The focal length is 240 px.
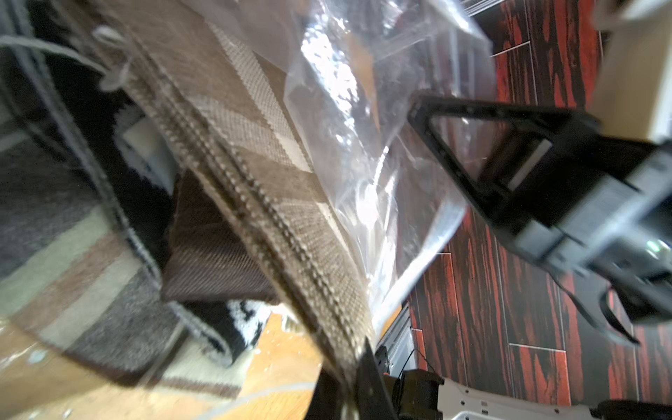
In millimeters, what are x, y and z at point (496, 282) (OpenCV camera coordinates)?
(396, 172, 607)

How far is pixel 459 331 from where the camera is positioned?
2.204 feet

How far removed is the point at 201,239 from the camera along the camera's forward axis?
0.488 feet

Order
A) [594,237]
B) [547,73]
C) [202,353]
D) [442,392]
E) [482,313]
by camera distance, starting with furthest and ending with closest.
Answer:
[482,313]
[547,73]
[442,392]
[202,353]
[594,237]

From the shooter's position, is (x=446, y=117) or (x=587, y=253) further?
(x=446, y=117)

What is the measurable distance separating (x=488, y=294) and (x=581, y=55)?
54.2cm

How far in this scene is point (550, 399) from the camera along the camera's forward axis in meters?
0.581

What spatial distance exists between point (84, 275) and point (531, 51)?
794 mm

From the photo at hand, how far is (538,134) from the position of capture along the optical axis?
0.117 meters

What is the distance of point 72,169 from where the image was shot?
129mm

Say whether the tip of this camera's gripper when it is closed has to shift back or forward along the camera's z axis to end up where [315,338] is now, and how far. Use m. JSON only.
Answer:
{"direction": "back", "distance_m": 0.020}

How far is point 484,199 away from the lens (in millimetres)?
135

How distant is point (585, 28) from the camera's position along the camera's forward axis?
0.484m

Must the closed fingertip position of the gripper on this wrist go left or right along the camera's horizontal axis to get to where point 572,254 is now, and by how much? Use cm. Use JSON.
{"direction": "right", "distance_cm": 10.4}

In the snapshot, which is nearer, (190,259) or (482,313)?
(190,259)

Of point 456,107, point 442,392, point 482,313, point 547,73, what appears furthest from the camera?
point 482,313

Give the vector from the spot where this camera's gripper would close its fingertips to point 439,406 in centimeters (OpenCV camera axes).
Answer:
(14.8, 23.0, 26.6)

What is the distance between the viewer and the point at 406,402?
1.249 ft

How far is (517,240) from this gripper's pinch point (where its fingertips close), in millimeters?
95

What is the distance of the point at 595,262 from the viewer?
103 millimetres

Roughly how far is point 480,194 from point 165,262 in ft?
0.657

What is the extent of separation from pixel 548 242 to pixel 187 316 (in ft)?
0.719

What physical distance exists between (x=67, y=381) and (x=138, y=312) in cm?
5.6

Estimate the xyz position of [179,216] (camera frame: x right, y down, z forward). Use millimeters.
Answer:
(-101, 3, 146)

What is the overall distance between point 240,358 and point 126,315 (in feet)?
0.278

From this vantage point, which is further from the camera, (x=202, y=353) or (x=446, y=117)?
(x=202, y=353)

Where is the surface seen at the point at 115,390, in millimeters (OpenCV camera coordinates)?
(-164, 121, 169)
